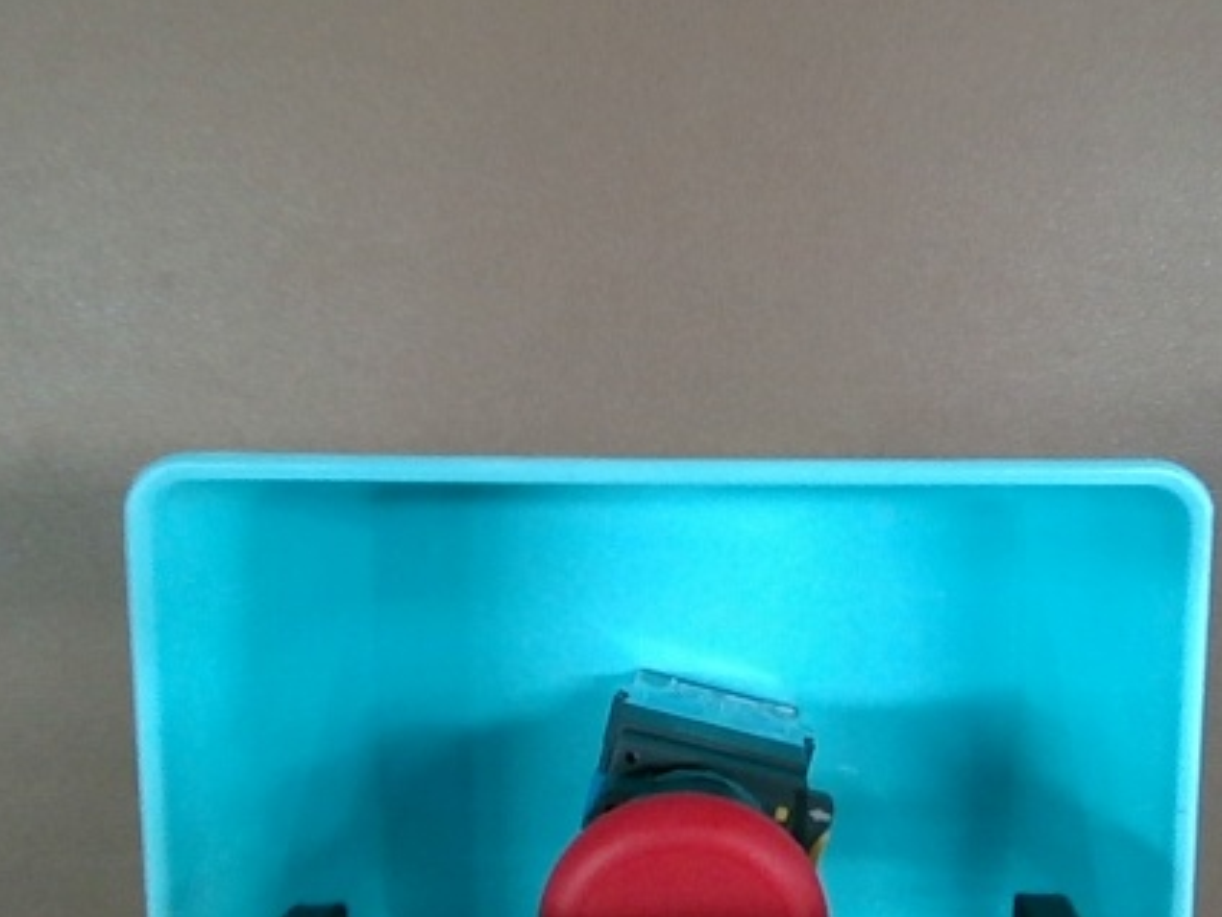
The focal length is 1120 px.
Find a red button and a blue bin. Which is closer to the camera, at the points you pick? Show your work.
Red button: at (681, 915), depth ≈ 14.5 cm
Blue bin: at (387, 647), depth ≈ 21.8 cm
Compare the depths: 14.5 < 21.8
Closer: red button
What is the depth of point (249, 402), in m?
0.215
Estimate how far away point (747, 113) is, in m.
0.212
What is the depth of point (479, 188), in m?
0.212
